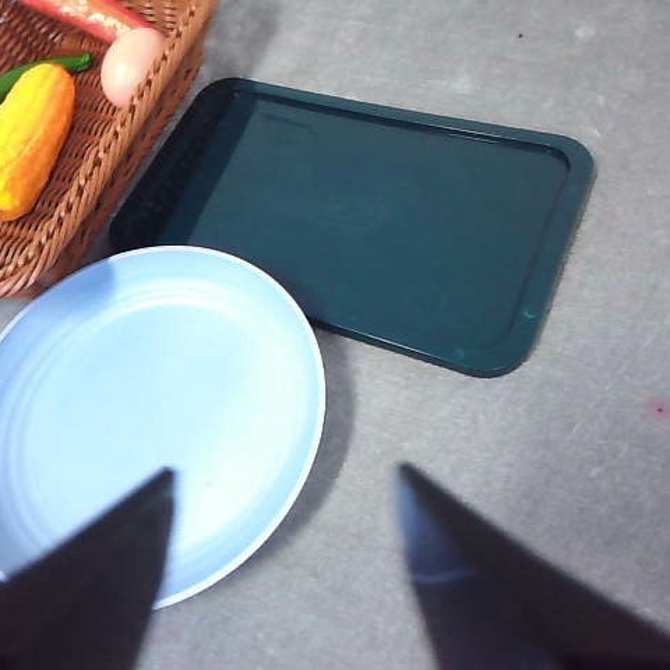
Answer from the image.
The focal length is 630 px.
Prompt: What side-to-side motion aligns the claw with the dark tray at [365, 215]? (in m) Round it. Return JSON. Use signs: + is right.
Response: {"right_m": 0.05}

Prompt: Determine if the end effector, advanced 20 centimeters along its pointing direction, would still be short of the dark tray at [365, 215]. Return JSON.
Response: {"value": true}

